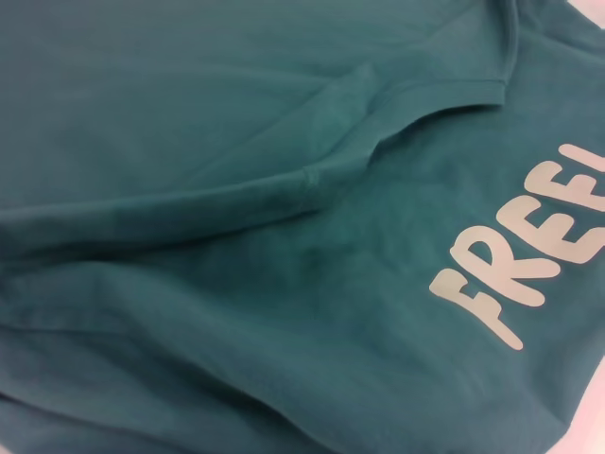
The z-distance from the camera to the shirt at <236, 237> is 27.9 centimeters.
The 3D distance between the shirt at <236, 237> and the spot at <547, 43> comes to 32.2 centimeters.
The camera is separated from the spot at <578, 331> by 27.4 centimeters.
Taking depth into account, the spot at <288, 379> and the spot at <295, 125> are 16.6 centimeters apart.
Between the spot at <406, 376> and the spot at <581, 275>, the more distant from the lens is the spot at <581, 275>.
A string stretched from the spot at <515, 74> to the spot at <578, 331> would measure 21.8 centimeters.
The camera depth at the spot at <288, 379> is 22.9 centimeters.
The image puts the spot at <547, 43> at a depth of 45.4 centimeters.
